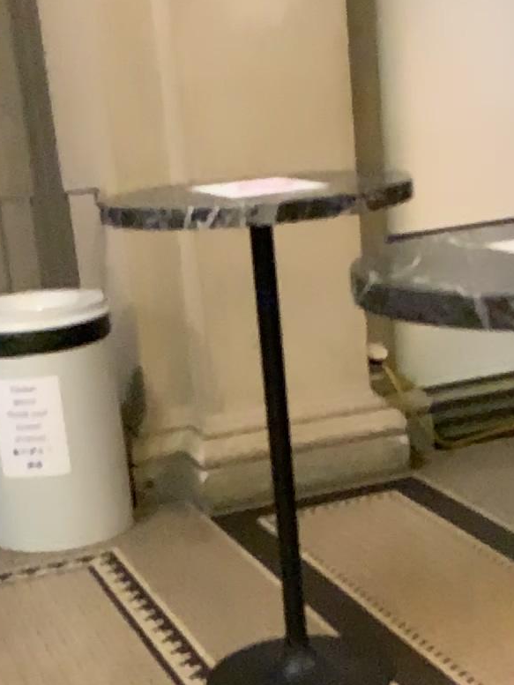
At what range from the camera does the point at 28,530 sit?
4149 millimetres

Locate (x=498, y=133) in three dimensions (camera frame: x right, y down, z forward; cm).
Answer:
(85, -73, 494)

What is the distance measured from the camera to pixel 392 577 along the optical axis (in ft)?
12.0

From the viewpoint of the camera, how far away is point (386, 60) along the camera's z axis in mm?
4739

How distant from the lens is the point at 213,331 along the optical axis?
446 cm

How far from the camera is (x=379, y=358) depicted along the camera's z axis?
4622 millimetres

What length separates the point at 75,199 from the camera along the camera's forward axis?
496cm

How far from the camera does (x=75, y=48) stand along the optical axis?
4790 millimetres

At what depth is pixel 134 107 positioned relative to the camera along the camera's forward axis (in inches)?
175

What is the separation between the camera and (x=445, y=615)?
338 centimetres
